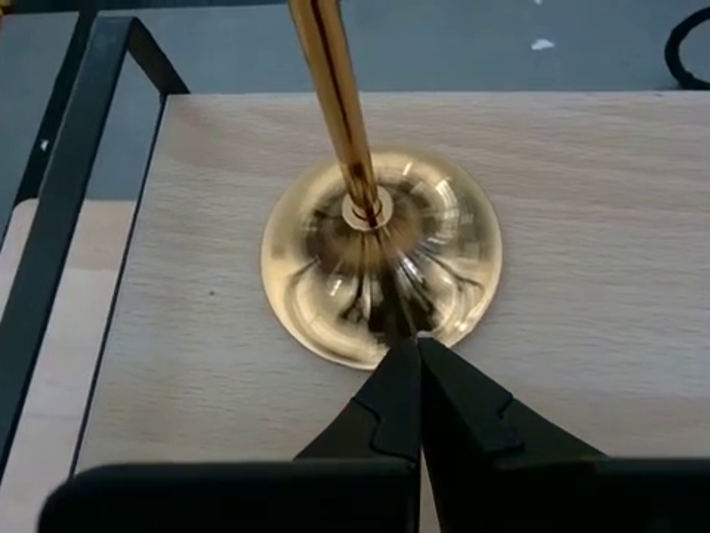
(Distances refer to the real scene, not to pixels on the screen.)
What is the Euclidean distance between point (638, 348) and point (238, 326)? Tell me briefly.
Straight line: 102 mm.
Quick check: how far is point (663, 139) from point (445, 43)? Answer in a sentence.
They're about 1372 mm apart.
Say which is nearer to the lens: point (445, 43) or point (663, 139). Answer in a sentence.
That would be point (663, 139).
From where this photo was taken, how far away is point (225, 443)? Answer in a sentence.
It's roughly 122 mm from the lens.
